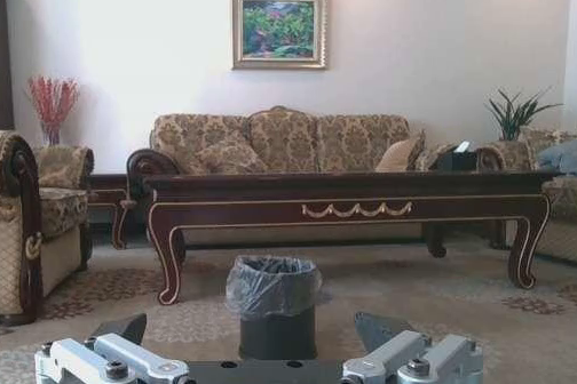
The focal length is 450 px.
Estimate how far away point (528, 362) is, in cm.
121.3
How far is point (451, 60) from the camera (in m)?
3.881
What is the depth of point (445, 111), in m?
3.920
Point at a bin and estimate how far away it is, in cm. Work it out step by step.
Pixel: (276, 305)
Endpoints: (230, 307), (314, 307)
Size in pixels = 314 - 230 = 84 px
Physical size ≈ 23.1 cm
Depth = focal length × physical size / size in pixels = 450 × 23.1 / 84 = 123.8 cm
